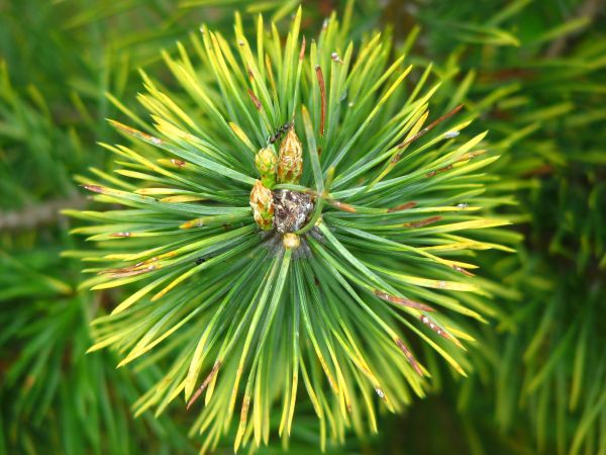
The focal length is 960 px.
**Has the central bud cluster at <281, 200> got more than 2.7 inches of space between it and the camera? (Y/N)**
Y

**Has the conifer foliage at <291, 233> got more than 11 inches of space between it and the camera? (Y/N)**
N

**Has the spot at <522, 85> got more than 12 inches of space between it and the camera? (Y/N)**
N

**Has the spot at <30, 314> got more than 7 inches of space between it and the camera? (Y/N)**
Y

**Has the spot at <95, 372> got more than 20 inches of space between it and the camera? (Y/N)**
N

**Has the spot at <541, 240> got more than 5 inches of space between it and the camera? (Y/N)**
Y

